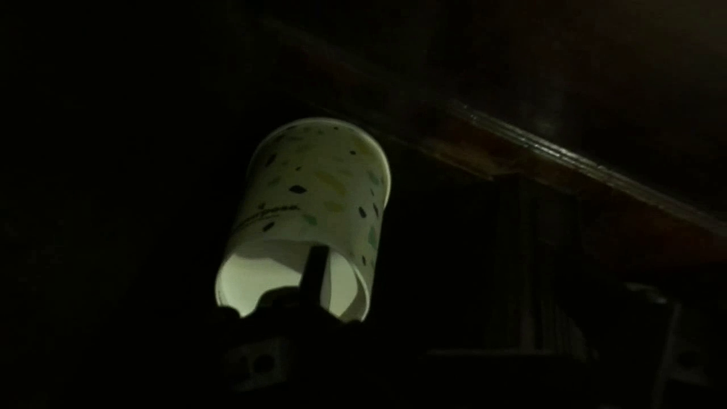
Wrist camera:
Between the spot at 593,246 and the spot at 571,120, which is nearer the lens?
The spot at 571,120
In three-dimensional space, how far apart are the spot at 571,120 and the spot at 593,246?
0.104 m
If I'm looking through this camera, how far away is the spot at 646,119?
0.210 m
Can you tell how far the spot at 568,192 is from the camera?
0.249 m
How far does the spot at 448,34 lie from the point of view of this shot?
0.199 m
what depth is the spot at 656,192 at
0.241 m
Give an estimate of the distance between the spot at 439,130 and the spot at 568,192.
0.087 m
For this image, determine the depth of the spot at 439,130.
0.237 m
